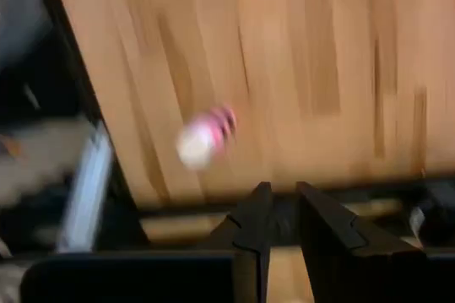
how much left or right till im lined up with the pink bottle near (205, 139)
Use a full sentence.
The lateral offset of the pink bottle near (205, 139) from the gripper fingertips is 0.057 metres to the left.
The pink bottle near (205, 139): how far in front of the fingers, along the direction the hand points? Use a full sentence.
Ignoring sideways offset, the pink bottle near (205, 139) is ahead of the fingertips along the gripper's pointing direction by 0.115 metres.
